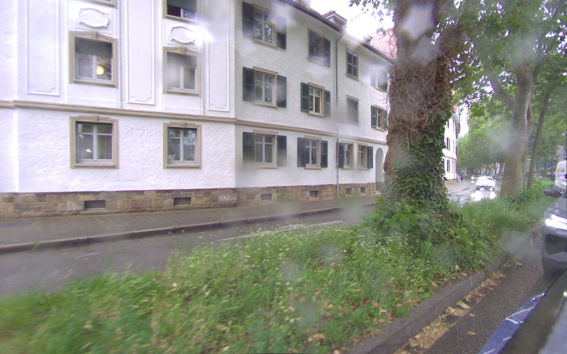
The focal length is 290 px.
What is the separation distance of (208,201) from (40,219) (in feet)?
18.7

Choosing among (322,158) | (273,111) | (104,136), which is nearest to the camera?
(104,136)

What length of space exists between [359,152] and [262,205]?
966 centimetres

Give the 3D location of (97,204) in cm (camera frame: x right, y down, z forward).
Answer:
(-689, 111, 1108)

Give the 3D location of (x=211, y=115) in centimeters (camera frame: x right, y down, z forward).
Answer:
(-296, -242, 1263)

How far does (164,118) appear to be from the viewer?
11.9 m

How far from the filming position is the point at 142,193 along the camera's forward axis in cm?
1152

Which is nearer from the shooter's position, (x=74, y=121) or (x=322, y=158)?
(x=74, y=121)

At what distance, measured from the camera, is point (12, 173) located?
33.4ft

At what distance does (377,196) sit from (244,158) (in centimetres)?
940

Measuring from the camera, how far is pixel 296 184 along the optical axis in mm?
15623

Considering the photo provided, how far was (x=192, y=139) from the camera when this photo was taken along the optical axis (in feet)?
42.4

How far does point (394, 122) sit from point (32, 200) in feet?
38.6

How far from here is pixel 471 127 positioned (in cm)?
7574

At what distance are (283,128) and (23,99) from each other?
1030 centimetres

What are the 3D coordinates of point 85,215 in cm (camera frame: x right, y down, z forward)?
(-695, 145, 1049)

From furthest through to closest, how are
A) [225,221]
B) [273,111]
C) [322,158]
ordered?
1. [322,158]
2. [273,111]
3. [225,221]

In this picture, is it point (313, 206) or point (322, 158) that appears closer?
point (313, 206)

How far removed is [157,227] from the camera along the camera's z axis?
8.60 metres

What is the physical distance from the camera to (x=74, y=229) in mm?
8160

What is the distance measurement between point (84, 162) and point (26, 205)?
2.22 metres

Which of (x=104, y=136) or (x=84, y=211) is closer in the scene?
(x=84, y=211)

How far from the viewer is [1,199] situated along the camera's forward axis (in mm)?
10017
